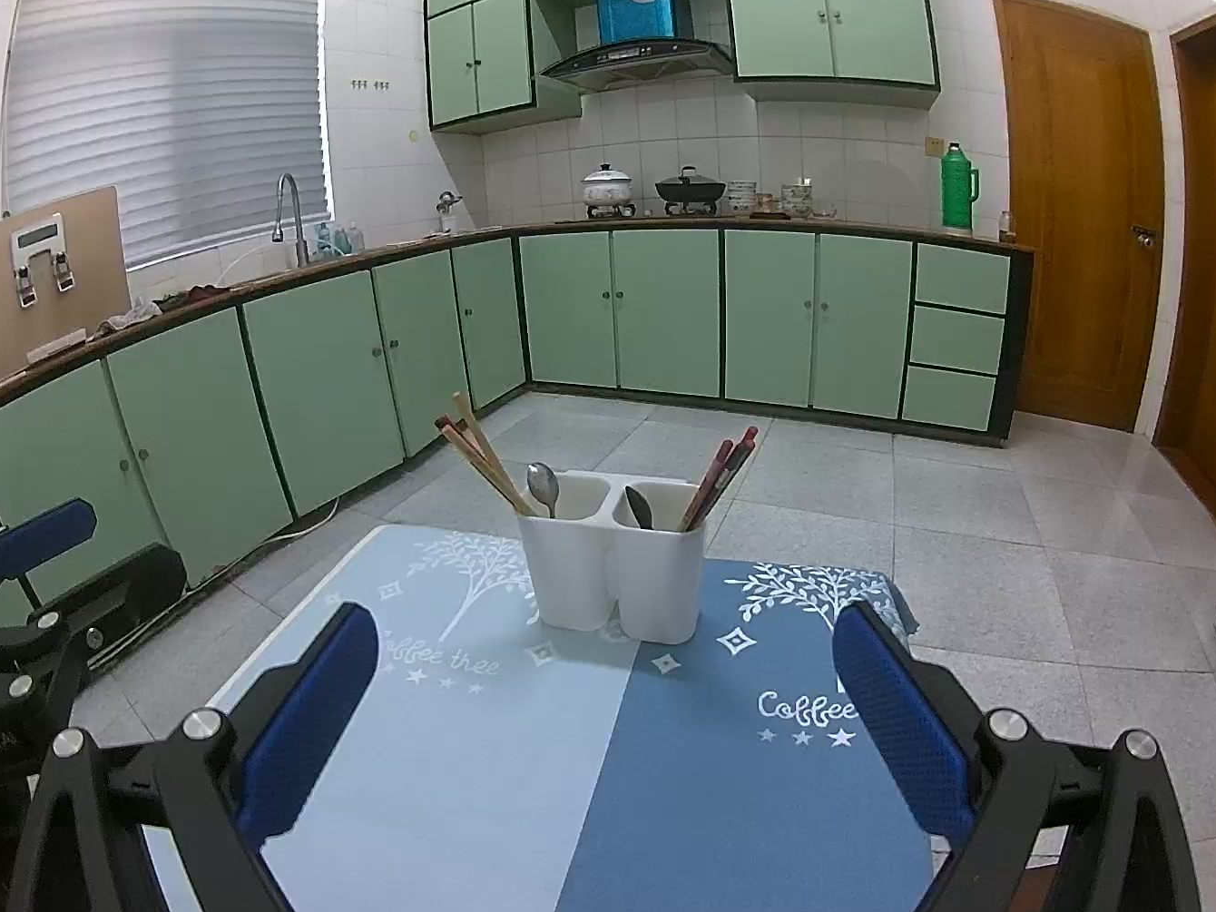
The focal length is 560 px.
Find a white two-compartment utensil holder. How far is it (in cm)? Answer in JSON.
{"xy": [592, 555], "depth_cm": 43.7}
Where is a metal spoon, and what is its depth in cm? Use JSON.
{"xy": [541, 477], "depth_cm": 47.5}
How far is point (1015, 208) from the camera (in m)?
1.787
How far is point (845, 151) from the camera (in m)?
2.055
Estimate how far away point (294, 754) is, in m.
0.072
